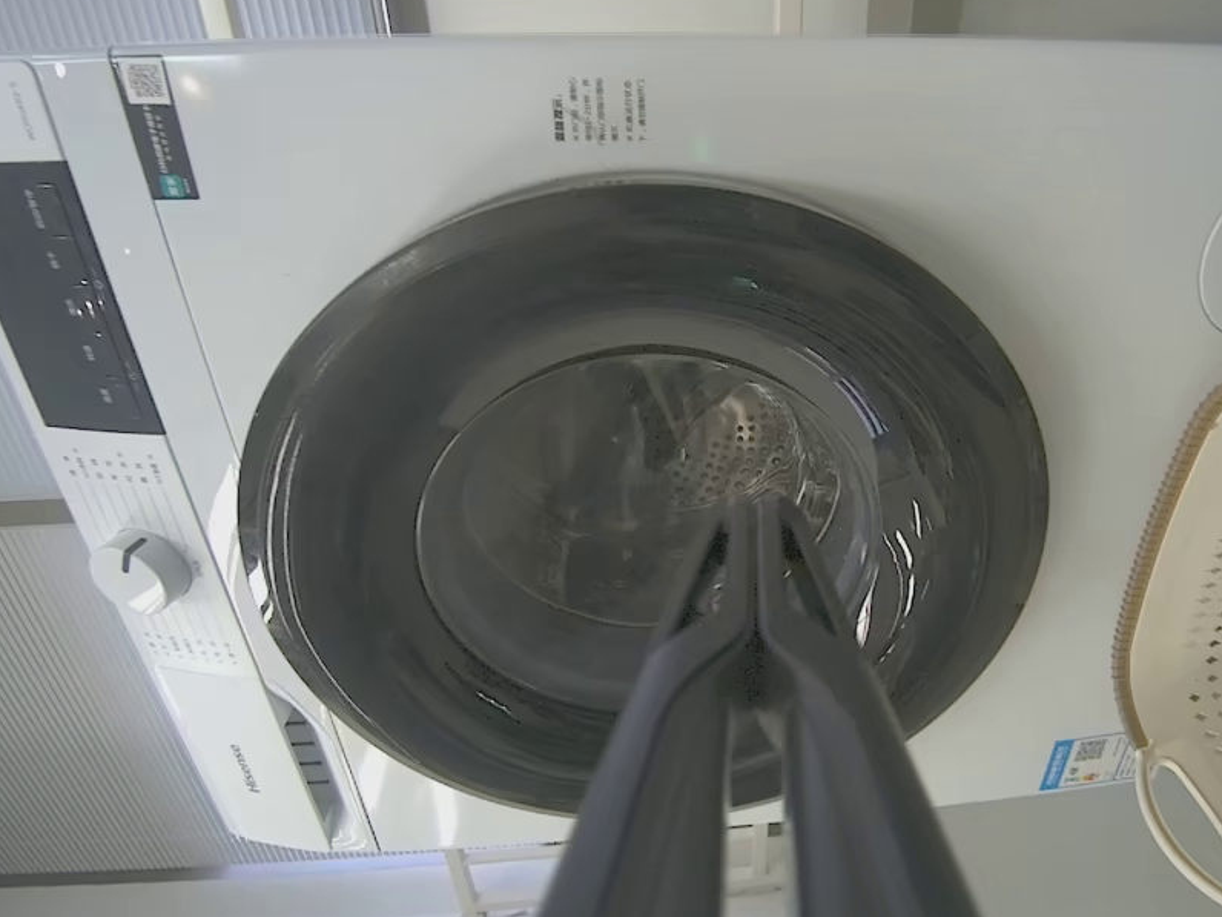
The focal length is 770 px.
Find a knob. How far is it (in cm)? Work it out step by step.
Location: (142, 569)
Edges: (114, 534), (167, 608)
Apparent span = √((167 − 114)² + (608 − 534)²) = 91 px
Actual span ≈ 5.2 cm
Depth = focal length × actual span / apparent span = 770 × 5.2 / 91 = 44.0 cm
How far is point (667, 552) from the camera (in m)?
0.552
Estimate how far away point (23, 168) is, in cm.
35.1
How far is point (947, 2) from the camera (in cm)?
102.1
